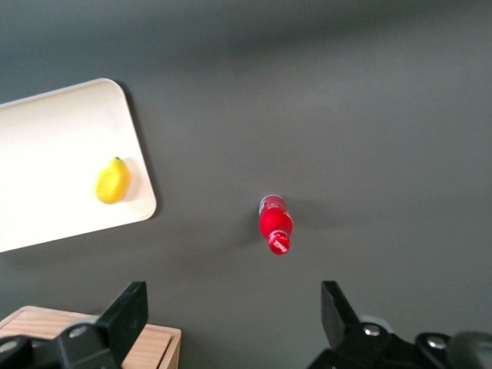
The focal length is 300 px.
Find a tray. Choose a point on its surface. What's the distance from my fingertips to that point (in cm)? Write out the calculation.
Where the fingertips would meet: pixel (230, 286), depth: about 15.5 cm
Tray: pixel (46, 147), depth: about 53.9 cm
Forward = object depth - fingertip depth = 53.9 - 15.5 = 38.4 cm
Right of the fingertips: about -36.3 cm
Down from the fingertips: about -12.3 cm
Straight-line distance = sqrt(forward^2 + right^2 + down^2) = sqrt(38.4^2 + (-36.3)^2 + (-12.3)^2) = 54.3 cm
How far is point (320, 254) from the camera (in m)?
0.571
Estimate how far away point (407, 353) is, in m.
0.090
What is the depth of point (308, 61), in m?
0.507
